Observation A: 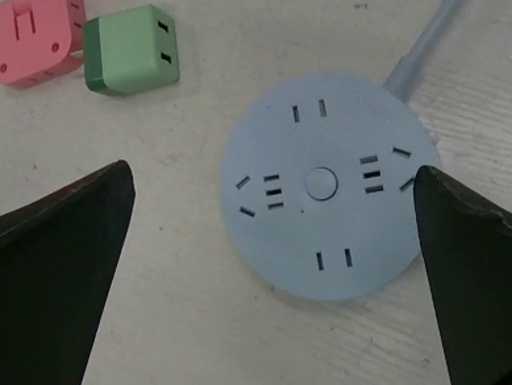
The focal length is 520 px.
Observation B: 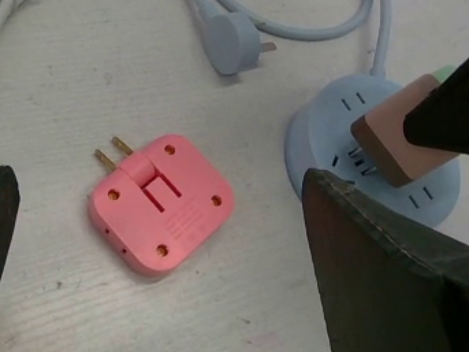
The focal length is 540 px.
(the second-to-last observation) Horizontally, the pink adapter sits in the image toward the left.
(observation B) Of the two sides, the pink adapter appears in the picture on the left.
